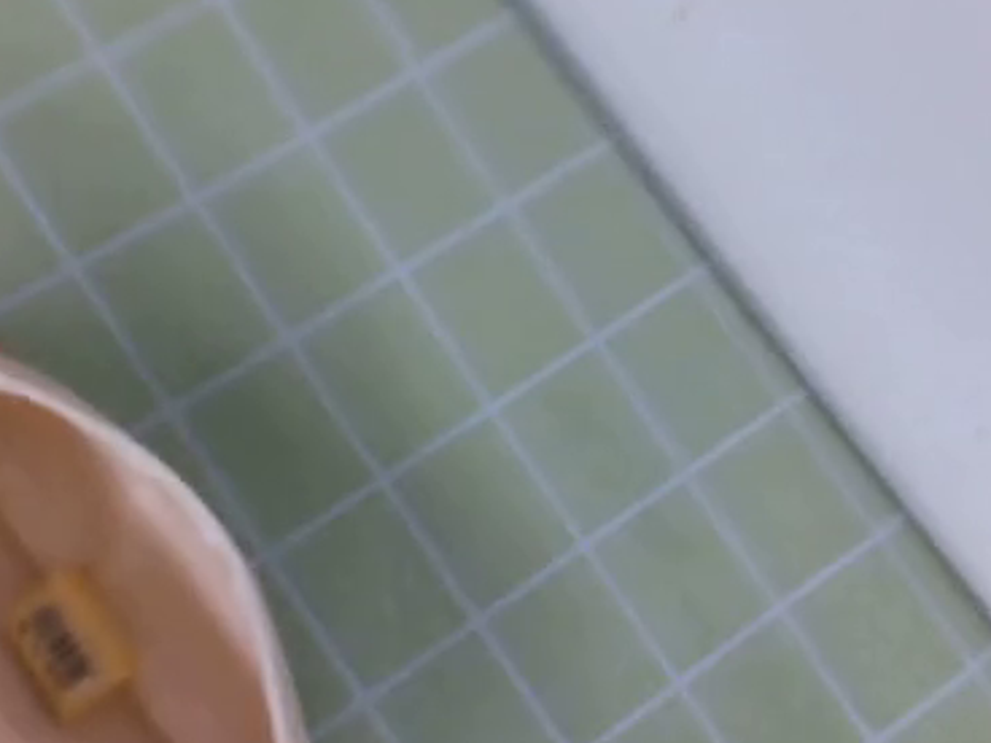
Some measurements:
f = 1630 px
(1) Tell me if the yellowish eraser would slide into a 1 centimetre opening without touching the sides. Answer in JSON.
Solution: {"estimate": false}
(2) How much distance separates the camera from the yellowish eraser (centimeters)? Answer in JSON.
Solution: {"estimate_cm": 43.1}
